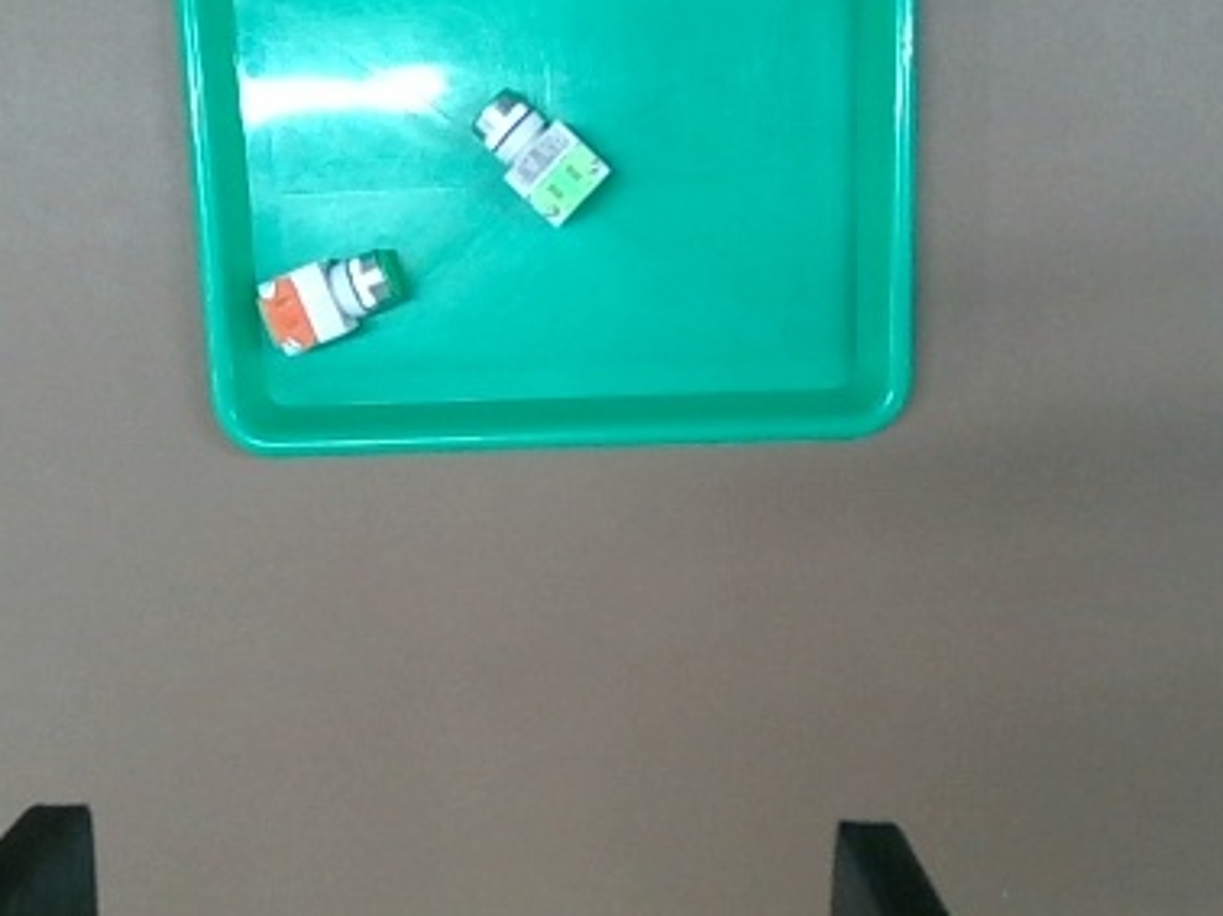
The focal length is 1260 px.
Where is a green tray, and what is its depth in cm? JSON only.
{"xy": [716, 33], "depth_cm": 59.3}
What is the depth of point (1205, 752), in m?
0.658
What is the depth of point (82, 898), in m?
0.147
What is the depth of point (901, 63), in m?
0.574
